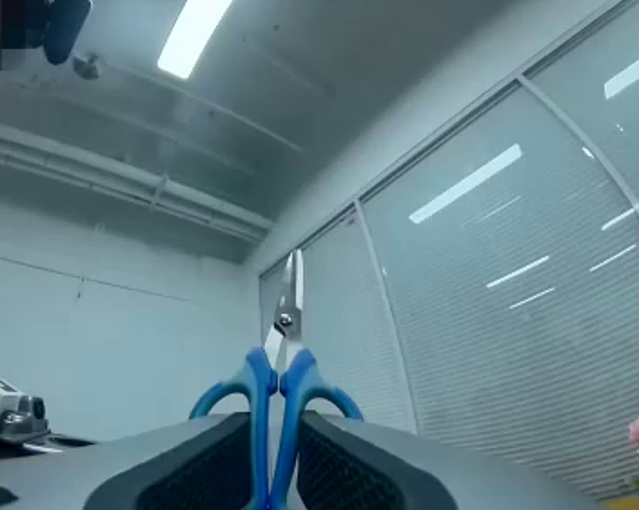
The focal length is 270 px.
nearest to cam (the surface at (256, 287)|the surface at (500, 158)) = The surface at (500, 158).
the surface at (305, 180) depth (from camera) = 7 ft.
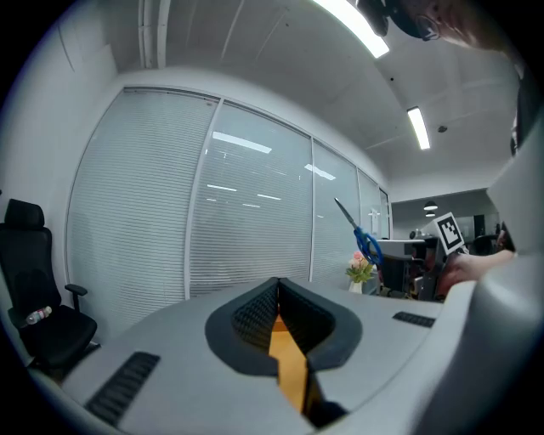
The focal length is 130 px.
nearest to cam (the surface at (302, 201)|the surface at (388, 237)) = The surface at (302, 201).
the surface at (285, 239) depth (from camera) = 4 ft.
